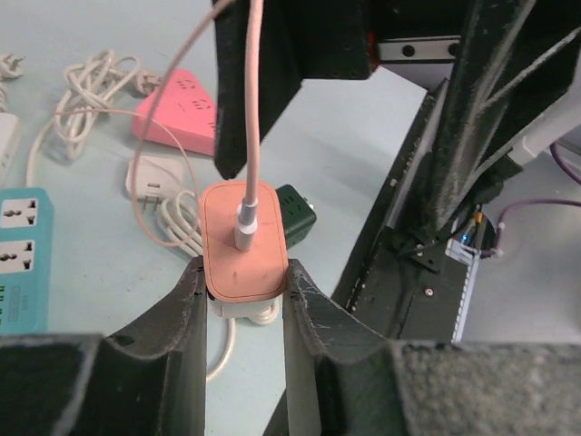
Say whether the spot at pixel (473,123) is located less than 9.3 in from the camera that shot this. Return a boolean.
True
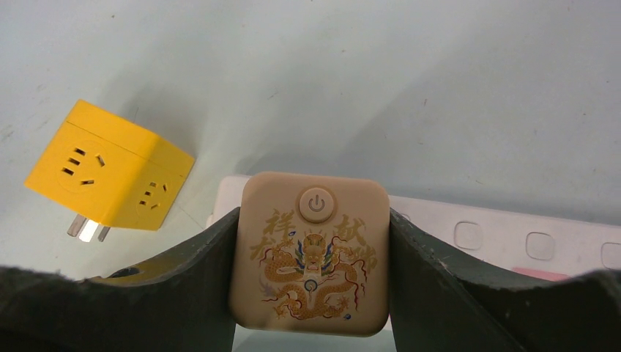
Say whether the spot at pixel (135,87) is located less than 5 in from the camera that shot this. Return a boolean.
False
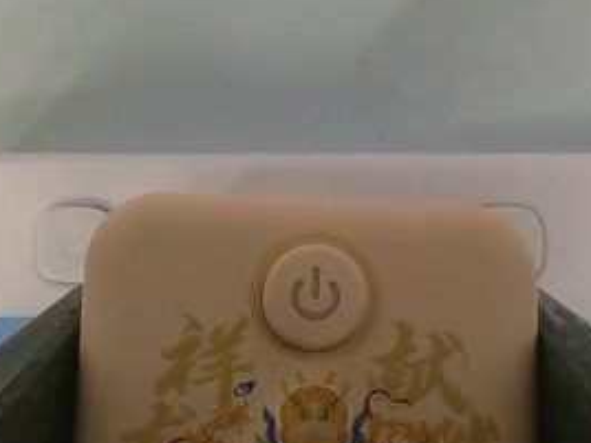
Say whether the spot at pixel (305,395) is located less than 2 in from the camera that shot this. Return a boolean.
False
